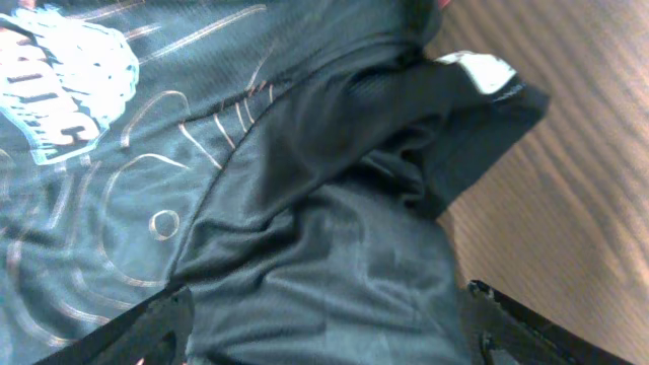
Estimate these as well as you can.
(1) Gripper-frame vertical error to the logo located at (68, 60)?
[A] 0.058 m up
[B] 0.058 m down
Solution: A
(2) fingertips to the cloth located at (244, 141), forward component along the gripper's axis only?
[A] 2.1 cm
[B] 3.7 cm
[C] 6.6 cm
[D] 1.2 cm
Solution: C
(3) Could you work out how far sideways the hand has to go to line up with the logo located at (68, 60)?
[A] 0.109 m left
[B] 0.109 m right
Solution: A
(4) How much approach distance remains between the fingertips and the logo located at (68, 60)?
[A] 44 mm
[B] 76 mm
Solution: B
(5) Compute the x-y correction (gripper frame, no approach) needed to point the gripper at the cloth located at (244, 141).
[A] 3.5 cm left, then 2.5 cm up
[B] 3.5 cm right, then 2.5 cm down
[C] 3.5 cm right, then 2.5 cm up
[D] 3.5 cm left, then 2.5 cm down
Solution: A
